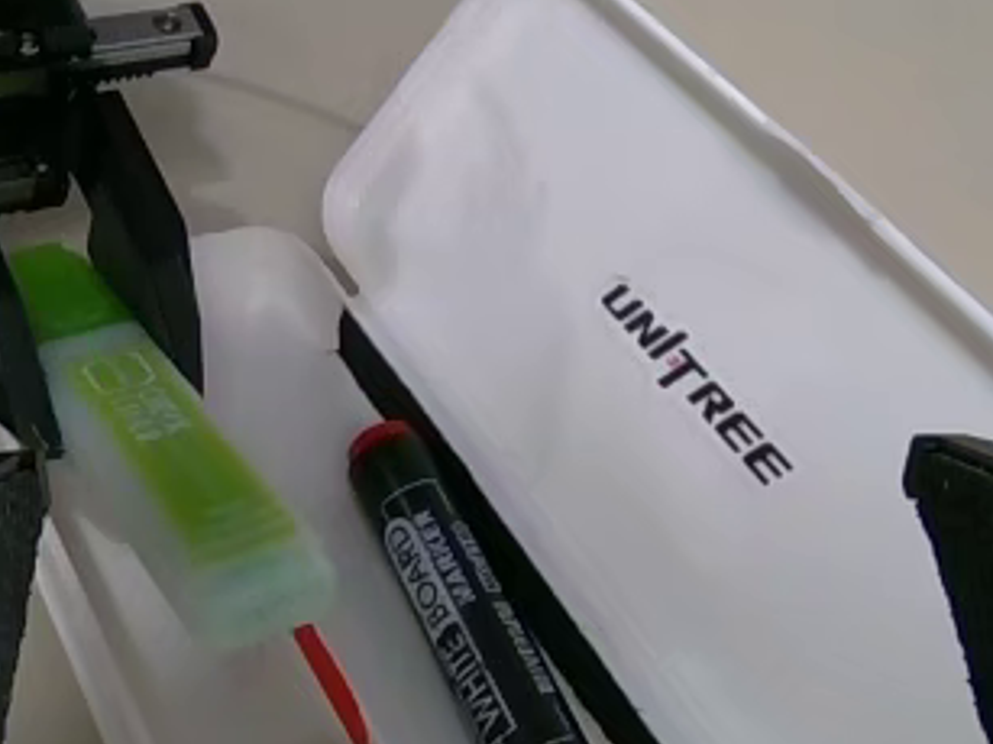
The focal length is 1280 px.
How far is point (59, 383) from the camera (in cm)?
24.5
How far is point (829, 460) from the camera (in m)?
0.234
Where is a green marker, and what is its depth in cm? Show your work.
Position in the image: (228, 551)
Opposite edges: (94, 493), (202, 405)
Span in pixels = √((202 - 94)² + (493 - 405)²) = 139 px
Actual span ≈ 2.5 cm
Distance = focal length × actual span / span in pixels = 1280 × 2.5 / 139 = 23.0 cm
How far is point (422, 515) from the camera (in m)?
0.248
